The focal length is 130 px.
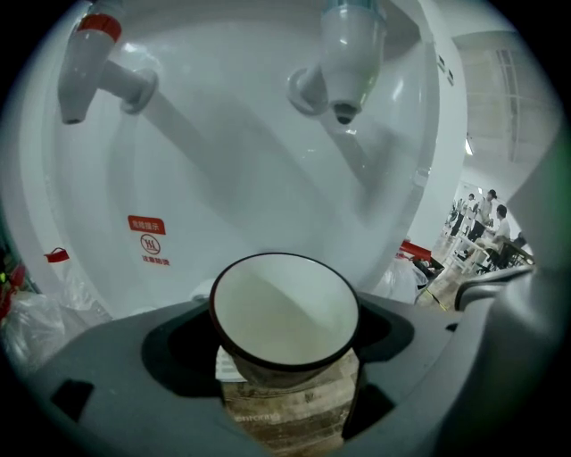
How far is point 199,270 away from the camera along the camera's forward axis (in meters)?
0.085

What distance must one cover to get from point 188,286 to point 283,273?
0.258 feet

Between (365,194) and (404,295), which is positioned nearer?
(365,194)

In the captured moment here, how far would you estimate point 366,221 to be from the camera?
3.46 inches

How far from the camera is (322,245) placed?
9.8 centimetres

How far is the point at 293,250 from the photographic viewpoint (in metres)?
0.104

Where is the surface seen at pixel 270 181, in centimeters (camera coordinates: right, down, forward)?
(-0.8, -2.6, 7.2)

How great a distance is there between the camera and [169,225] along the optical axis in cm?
7.0

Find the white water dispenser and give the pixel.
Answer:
(231, 178)

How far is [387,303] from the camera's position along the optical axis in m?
0.074

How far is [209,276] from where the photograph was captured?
0.095 meters

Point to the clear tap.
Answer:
(348, 54)

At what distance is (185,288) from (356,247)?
14.1 centimetres

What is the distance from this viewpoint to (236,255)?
8.8 centimetres

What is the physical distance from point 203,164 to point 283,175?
0.143 ft

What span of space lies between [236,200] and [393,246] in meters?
0.117

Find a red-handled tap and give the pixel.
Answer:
[90, 59]

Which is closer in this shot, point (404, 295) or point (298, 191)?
point (298, 191)

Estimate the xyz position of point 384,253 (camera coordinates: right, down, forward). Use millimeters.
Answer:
(78, 19, 91)

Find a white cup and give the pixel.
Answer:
(285, 321)
